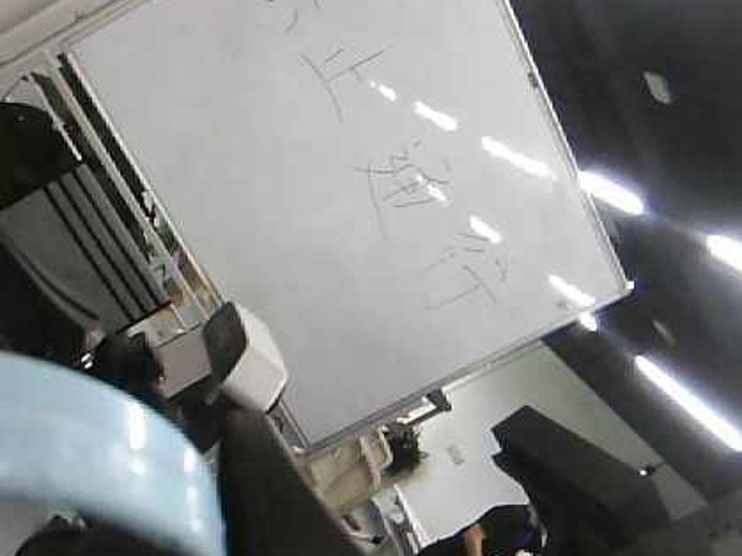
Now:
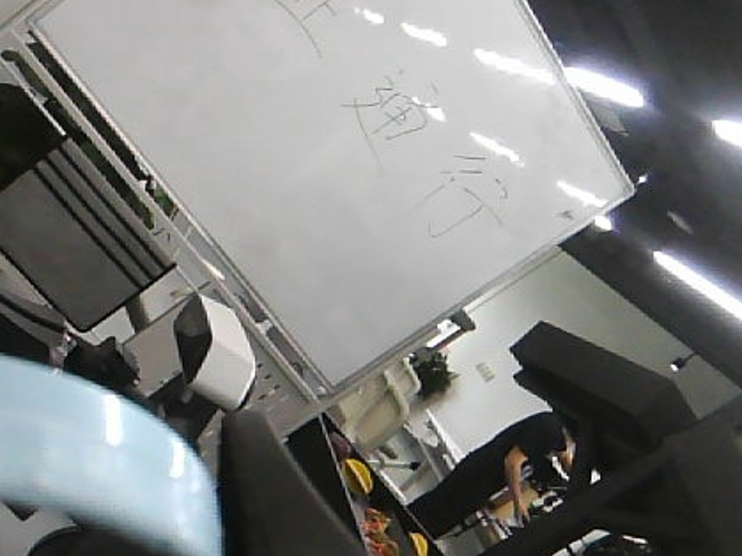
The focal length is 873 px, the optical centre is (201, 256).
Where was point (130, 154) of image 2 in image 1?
[141, 188]
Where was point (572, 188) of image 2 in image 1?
[564, 284]
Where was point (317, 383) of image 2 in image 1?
[296, 440]
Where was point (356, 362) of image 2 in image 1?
[336, 424]
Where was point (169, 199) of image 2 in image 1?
[173, 236]
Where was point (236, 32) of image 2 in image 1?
[262, 83]
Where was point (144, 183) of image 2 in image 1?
[150, 219]
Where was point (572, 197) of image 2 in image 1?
[564, 291]
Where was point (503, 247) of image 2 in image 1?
[496, 328]
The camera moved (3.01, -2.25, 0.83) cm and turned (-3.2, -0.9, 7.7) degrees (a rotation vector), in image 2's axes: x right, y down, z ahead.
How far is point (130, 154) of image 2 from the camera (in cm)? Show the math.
Same point in image 1: (141, 188)
Lens distortion: small
Corrected for the turn = (141, 188) rotated by (3.2, 0.9, -7.7) degrees = (143, 147)
Shift in x = 143 - 130 = 13 px
Pixels from centre = 143 - 201 = -58 px
Depth = (focal length * move right - pixels from centre * move ahead) / shift = (873 * 3.01 - (-58) * 0.83) / 13 = (2627.73 - (-48.14)) / 13 = 2675.87 / 13 = 205.8 cm
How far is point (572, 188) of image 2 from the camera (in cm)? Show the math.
Same point in image 1: (564, 284)
Lens distortion: small
Corrected for the turn = (564, 284) rotated by (3.2, 0.9, -7.7) degrees = (578, 185)
Shift in x = 578 - 572 = 6 px, too small to triangulate
Depth ≈ 211.8 cm
